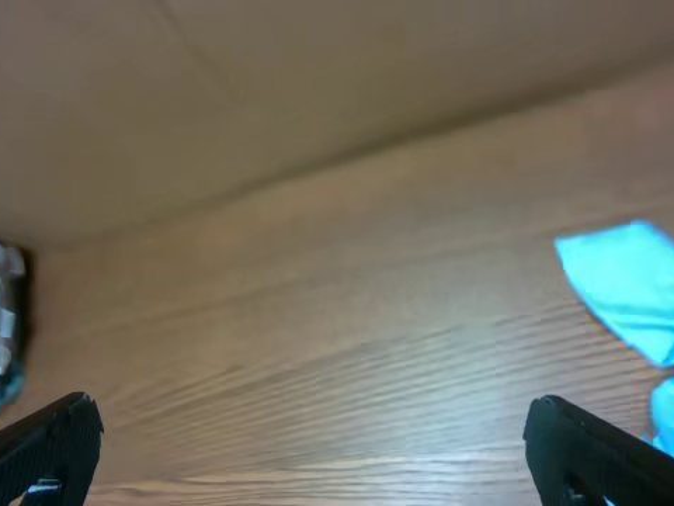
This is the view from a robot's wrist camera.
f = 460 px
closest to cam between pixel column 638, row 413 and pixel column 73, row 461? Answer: pixel column 73, row 461
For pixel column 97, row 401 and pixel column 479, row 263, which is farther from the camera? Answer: pixel column 97, row 401
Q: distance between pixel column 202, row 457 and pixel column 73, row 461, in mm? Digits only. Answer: 494
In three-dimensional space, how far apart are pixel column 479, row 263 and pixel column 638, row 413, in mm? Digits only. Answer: 197
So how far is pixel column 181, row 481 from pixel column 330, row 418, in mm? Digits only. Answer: 194
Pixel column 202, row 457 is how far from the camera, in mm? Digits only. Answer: 522
